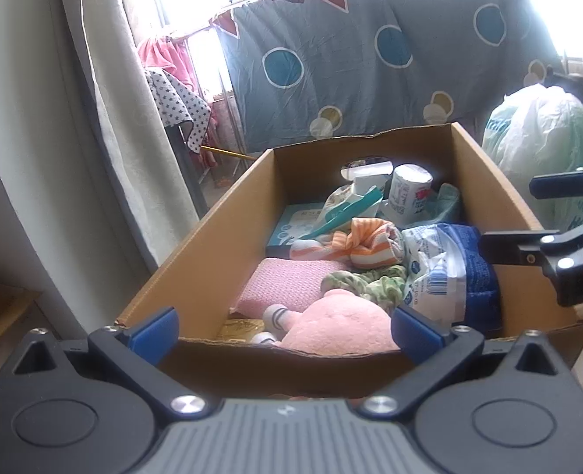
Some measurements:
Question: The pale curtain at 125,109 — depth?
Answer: It's about 24.3 in away.

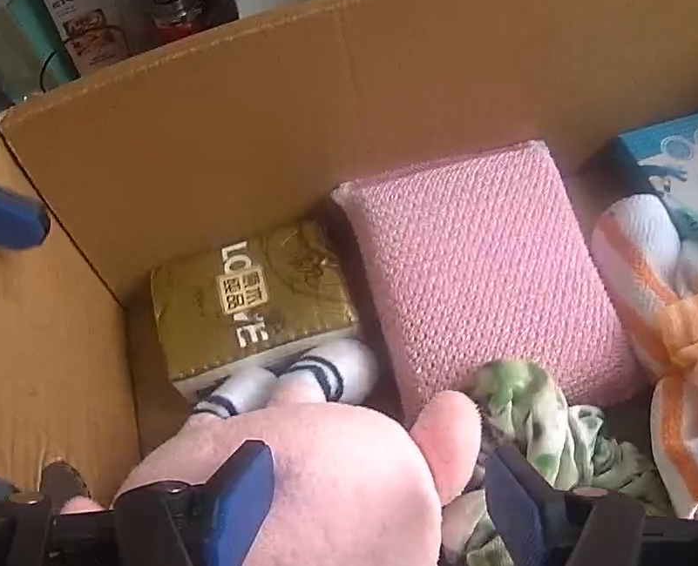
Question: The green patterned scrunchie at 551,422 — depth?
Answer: It's about 8.2 in away.

